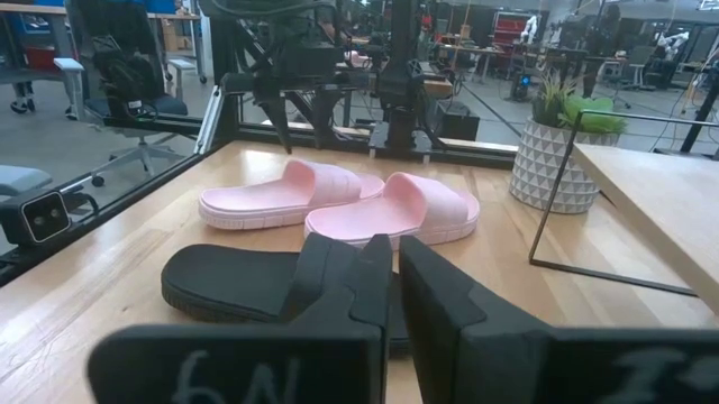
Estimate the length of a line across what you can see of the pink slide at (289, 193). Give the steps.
Physical span ~ 19.4 cm
Edge pixels: (206, 222), (351, 172)
Apparent span = sqrt((351 - 206)**2 + (222 - 172)**2) = 153 px
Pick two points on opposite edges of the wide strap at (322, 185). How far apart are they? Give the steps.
Physical span ~ 9.6 cm
Edge pixels: (291, 181), (361, 191)
Apparent span = sqrt((361 - 291)**2 + (191 - 181)**2) = 71 px
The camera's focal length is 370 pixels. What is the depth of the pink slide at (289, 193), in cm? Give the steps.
Distance = focal length * physical span / apparent span = 370 * 19.4 / 153 = 46.9 cm
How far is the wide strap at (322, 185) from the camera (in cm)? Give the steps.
Distance = focal length * physical span / apparent span = 370 * 9.6 / 71 = 50.0 cm
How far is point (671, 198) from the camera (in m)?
0.24
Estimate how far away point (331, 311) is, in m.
0.06
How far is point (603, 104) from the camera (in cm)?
51.6
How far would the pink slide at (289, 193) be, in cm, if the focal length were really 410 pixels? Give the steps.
Distance = focal length * physical span / apparent span = 410 * 19.4 / 153 = 52.0 cm
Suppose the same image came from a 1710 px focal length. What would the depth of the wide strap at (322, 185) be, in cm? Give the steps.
Distance = focal length * physical span / apparent span = 1710 * 9.6 / 71 = 231.2 cm
